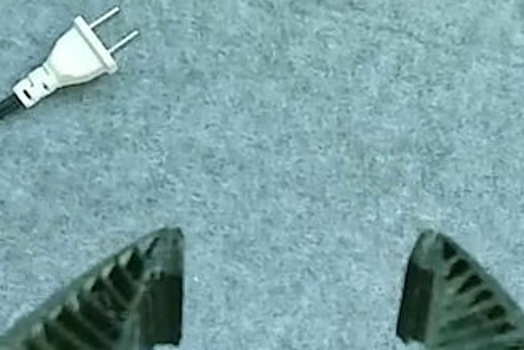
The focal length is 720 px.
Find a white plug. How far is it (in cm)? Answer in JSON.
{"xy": [80, 56], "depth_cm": 27.5}
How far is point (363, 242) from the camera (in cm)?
31.3
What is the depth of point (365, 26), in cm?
32.5
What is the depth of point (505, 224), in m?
0.334
